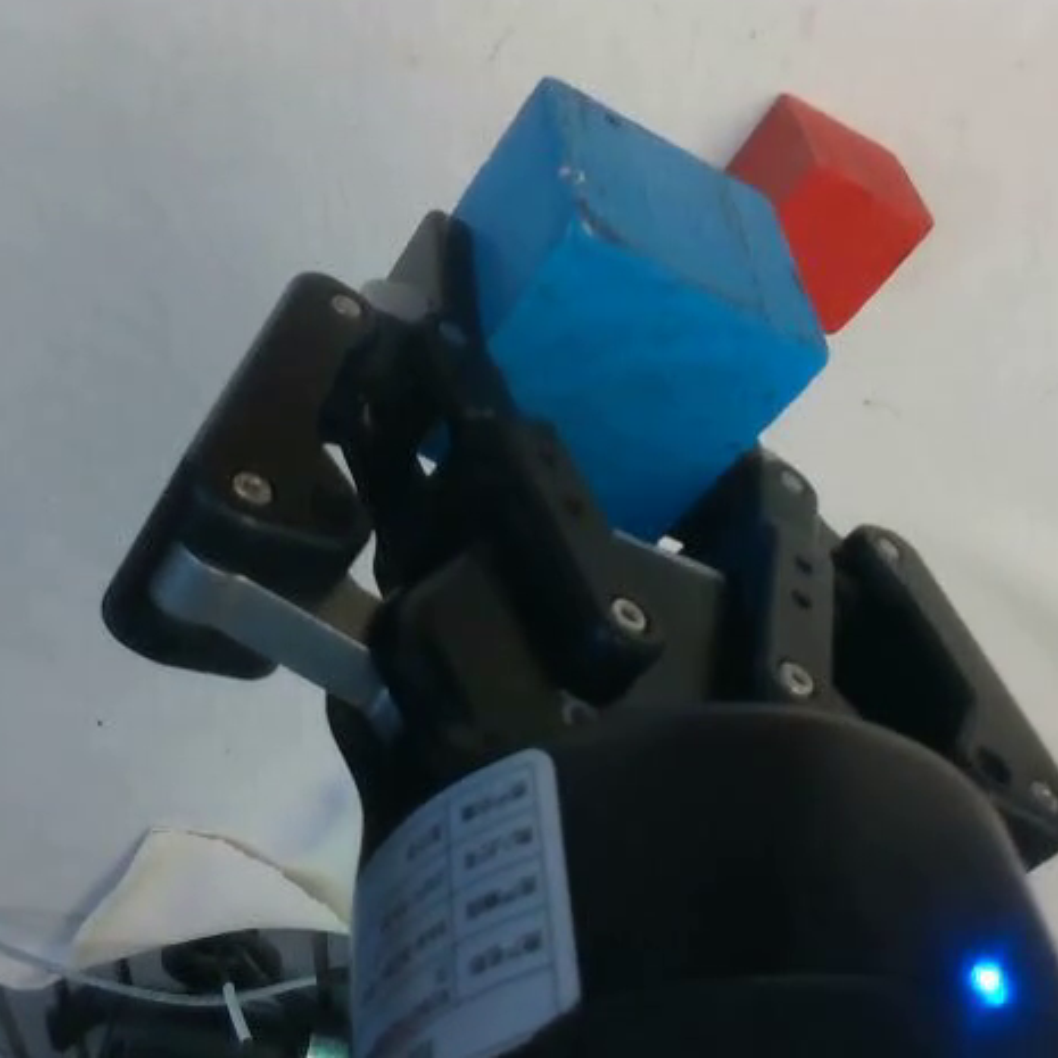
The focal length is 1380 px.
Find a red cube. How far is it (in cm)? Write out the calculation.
Position in the image: (852, 210)
Endpoints: (776, 102), (882, 280)
Size in pixels = sqrt((882 - 776)^2 + (280 - 102)^2) = 207 px
True size ≈ 6.9 cm
Distance = focal length * true size / size in pixels = 1380 * 6.9 / 207 = 46.0 cm
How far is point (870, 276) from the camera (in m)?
0.46
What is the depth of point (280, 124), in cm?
47.7
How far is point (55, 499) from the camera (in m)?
0.59
